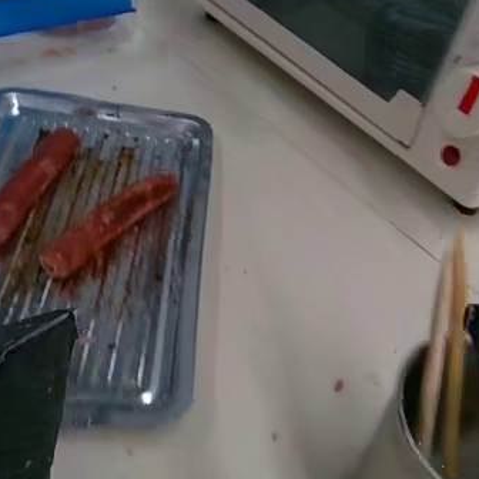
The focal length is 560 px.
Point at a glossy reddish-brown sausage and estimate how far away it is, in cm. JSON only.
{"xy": [64, 255], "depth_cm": 27.5}
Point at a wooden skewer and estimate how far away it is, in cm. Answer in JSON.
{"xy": [432, 381], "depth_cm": 17.0}
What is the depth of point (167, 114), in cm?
37.7
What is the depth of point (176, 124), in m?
0.376
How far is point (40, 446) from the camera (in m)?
0.084
